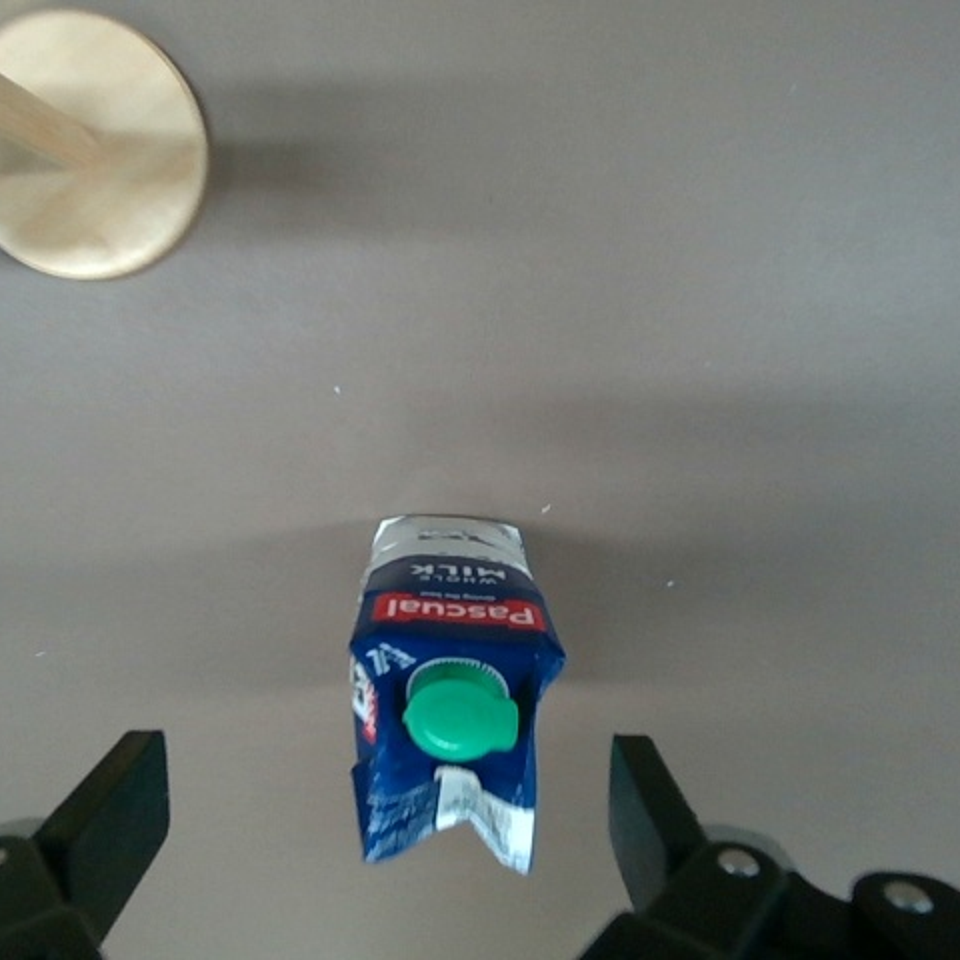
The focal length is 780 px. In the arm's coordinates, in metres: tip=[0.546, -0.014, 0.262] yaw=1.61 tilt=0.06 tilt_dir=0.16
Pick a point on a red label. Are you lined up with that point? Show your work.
Red label: pixel (397, 609)
Spot straight below the gripper: (401, 649)
Error right in the image ≈ -0.002 m
Error up in the image ≈ 0.007 m
Image right, in the arm's axes = (cos(yaw), sin(yaw)) = (cos(1.61), sin(1.61)) = (-0.039, 0.999)
Image up, in the arm's axes = (-sin(yaw), cos(yaw)) = (-0.999, -0.039)
Move = error right · image right + error up · image up = -0.002 · (-0.039, 0.999) + 0.007 · (-0.999, -0.039) = (-0.007, -0.002) m
New position = tip + move = (0.546, -0.014) + (-0.007, -0.002) = (0.539, -0.016) m
Length of the move = √((-0.007)² + (-0.002)²) = 0.007 m
Lined up (within 0.02 m)? 0.007 < 0.02, so yes
